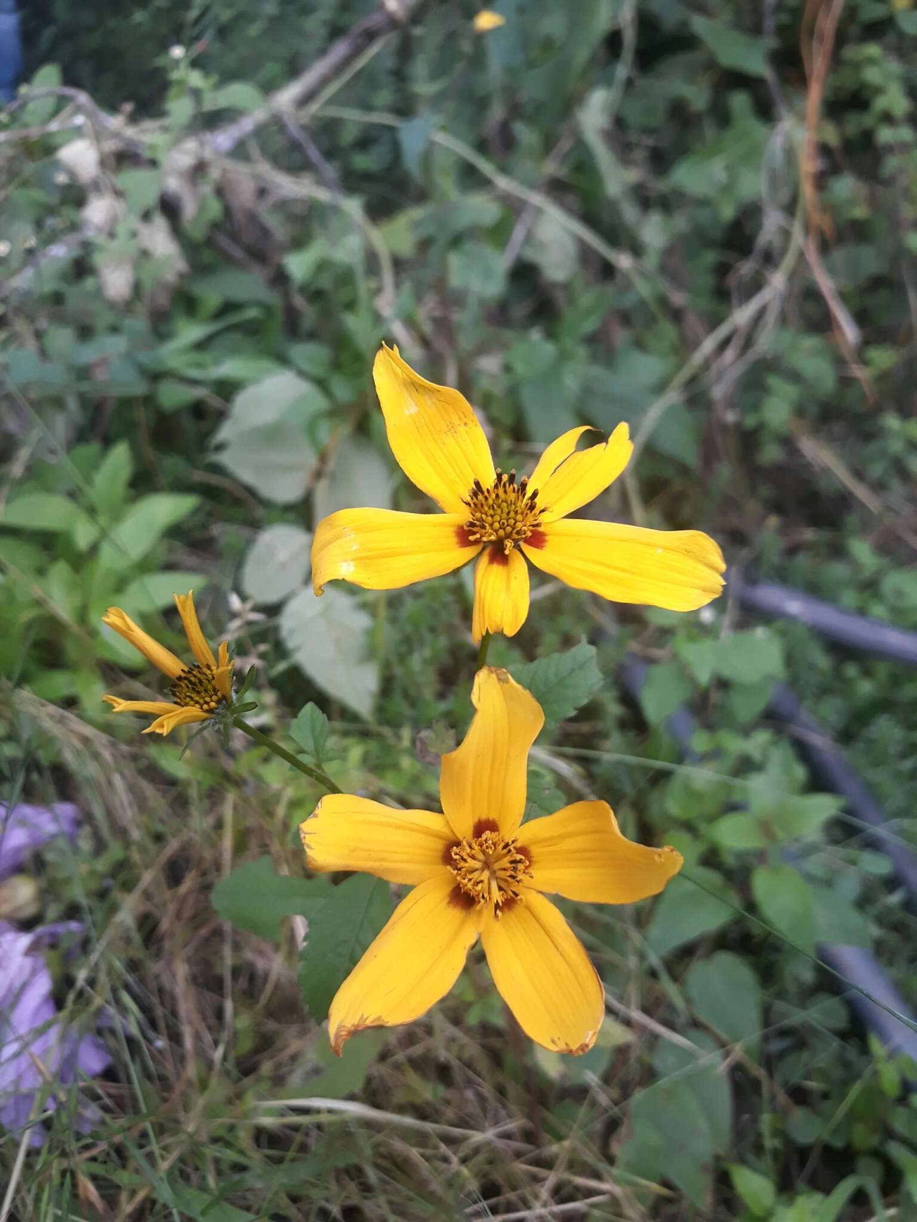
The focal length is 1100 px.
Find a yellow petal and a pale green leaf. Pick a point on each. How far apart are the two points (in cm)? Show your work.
Yellow petal: pixel (632, 562), depth ≈ 14.4 cm
Pale green leaf: pixel (333, 645), depth ≈ 22.7 cm
Offset in the image plane ≈ 5.0 cm
Depth offset = 22.7 - 14.4 = 8.3 cm
Straight-line distance = sqrt(offset in the image plane^2 + depth offset^2) = sqrt(5.0^2 + 8.3^2) = 9.7 cm
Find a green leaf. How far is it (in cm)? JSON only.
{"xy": [341, 938], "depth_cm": 14.1}
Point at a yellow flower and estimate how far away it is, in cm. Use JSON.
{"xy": [502, 517], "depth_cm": 14.6}
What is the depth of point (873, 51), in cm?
31.1
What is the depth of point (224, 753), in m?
0.215
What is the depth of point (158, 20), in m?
0.274
